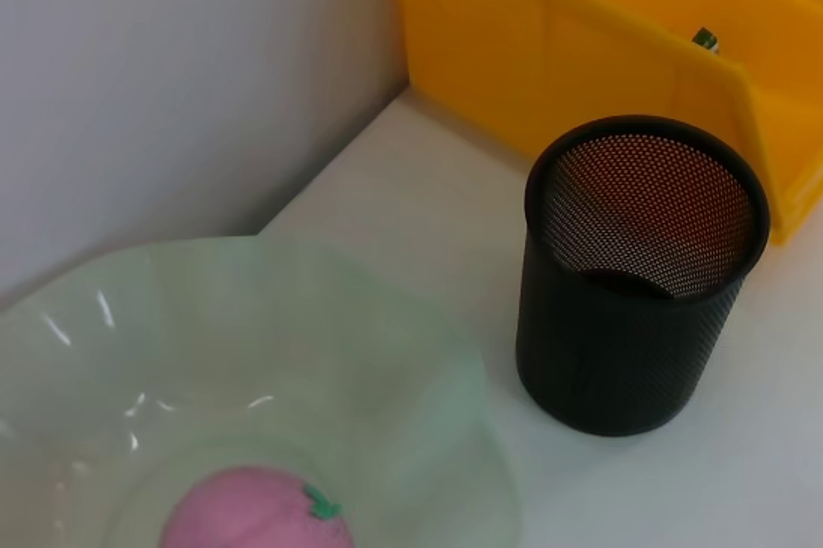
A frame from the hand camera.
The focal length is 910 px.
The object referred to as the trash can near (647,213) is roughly 126 mm long.
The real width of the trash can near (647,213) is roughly 77 mm.
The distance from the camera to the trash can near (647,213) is 369 mm.
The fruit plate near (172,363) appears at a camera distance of 370 mm.
